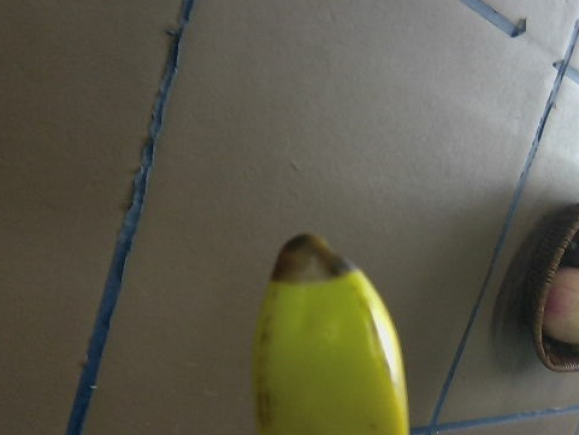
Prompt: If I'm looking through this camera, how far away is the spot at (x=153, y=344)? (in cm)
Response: 36.9

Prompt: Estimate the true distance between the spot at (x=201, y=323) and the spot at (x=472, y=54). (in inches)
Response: 12.2

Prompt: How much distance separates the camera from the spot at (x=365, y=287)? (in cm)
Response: 12.4

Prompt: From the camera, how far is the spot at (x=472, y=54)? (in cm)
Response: 46.8

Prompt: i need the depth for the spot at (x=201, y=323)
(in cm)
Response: 38.7

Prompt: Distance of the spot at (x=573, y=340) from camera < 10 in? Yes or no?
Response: No.

